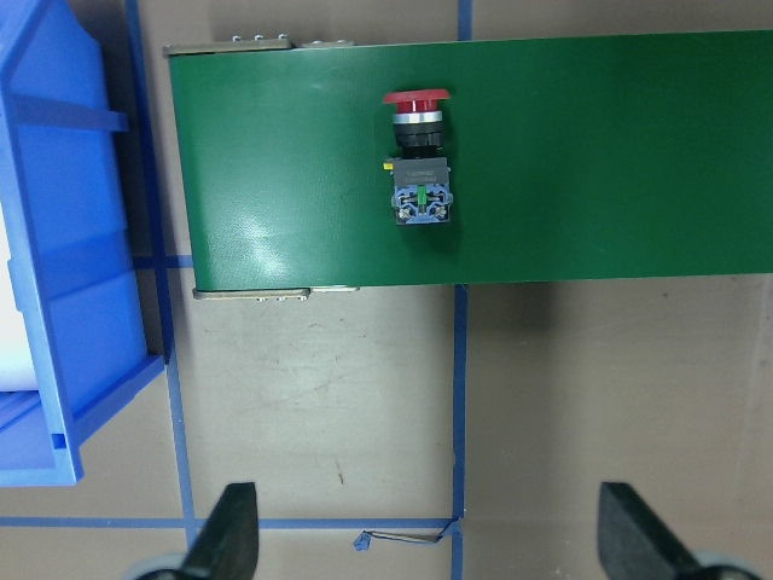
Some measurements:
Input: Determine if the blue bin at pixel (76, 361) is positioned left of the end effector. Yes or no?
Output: Yes
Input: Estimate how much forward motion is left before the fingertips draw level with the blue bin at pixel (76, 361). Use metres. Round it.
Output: 0.20 m in the pointing direction.
